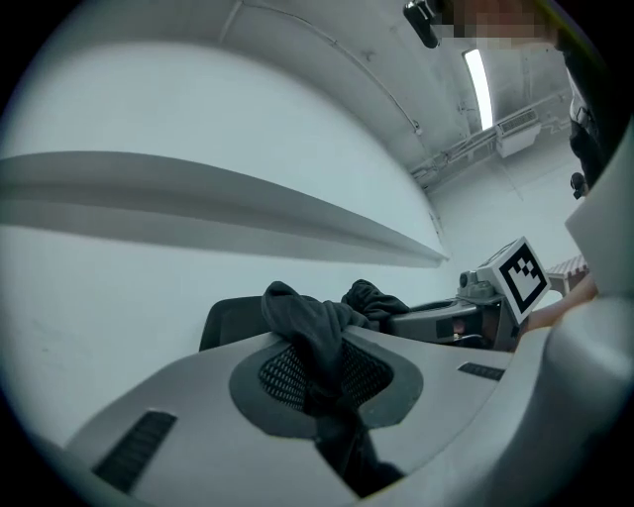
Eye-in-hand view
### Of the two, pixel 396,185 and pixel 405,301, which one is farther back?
pixel 396,185

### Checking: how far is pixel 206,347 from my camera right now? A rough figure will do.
around 218 mm

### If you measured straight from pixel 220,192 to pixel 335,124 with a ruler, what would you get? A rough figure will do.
around 888 mm

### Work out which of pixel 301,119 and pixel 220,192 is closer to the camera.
pixel 220,192

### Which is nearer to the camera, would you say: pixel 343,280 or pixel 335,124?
pixel 343,280

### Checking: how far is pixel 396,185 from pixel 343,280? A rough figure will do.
around 1036 mm

